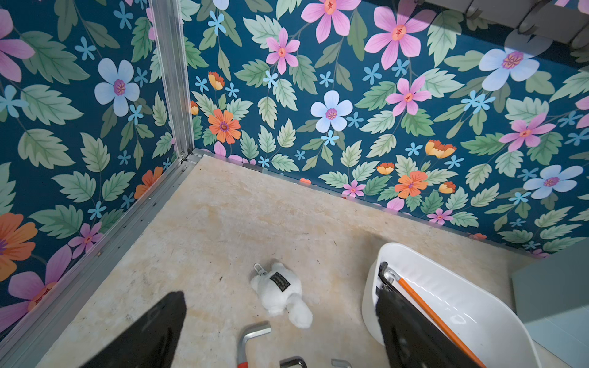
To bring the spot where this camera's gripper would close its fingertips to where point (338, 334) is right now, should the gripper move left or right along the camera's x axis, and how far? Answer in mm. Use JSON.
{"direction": "right", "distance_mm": 85}

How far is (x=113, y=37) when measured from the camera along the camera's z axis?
1.066 ft

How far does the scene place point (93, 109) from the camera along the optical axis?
323 mm

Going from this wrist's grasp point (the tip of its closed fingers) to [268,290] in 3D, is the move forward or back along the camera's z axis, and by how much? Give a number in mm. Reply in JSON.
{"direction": "forward", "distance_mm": 220}

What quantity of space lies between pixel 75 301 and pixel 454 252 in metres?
0.750

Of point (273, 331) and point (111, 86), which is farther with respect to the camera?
point (111, 86)

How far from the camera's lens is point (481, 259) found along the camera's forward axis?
0.505 metres

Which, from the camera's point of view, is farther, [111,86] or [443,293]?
[443,293]

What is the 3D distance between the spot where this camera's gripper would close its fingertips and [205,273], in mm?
301

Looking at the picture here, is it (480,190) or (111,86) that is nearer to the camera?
(111,86)

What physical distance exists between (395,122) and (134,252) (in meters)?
0.550

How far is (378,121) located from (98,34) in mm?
503

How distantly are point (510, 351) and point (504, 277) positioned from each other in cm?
24.6

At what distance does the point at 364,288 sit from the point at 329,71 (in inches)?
15.68

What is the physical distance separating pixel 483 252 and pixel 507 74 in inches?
15.78

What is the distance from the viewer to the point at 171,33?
1.335 ft

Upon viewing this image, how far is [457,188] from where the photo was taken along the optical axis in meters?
0.497

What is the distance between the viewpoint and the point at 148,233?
0.377 meters

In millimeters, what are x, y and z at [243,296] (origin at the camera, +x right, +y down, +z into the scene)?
(-69, 170, 337)

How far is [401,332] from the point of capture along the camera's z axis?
3.11 inches

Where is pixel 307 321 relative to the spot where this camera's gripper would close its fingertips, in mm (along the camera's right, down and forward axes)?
(30, 129, 193)

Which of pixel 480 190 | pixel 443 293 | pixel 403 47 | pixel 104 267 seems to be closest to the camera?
pixel 104 267

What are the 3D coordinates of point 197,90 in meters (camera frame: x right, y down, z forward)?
(-0.207, -0.209, 0.485)

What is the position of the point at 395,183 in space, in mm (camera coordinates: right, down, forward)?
(280, -3, 523)

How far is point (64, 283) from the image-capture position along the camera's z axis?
32.8 centimetres

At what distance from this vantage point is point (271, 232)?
1.414 feet

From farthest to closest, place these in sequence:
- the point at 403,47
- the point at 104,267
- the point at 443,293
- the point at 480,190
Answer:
the point at 480,190 → the point at 443,293 → the point at 403,47 → the point at 104,267
